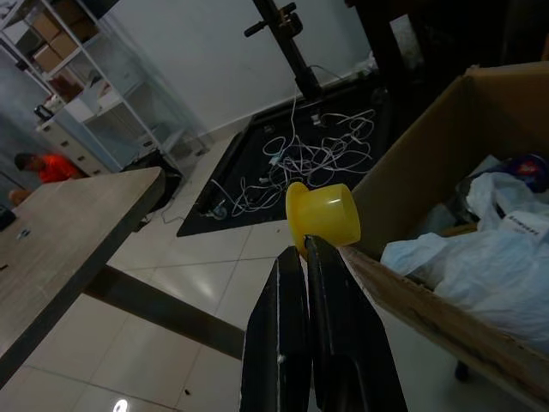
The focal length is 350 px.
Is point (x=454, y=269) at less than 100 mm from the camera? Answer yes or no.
No.
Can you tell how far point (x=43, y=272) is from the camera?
436 mm.
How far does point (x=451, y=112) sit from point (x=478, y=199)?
161 mm.
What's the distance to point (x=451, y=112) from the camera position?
463 mm.
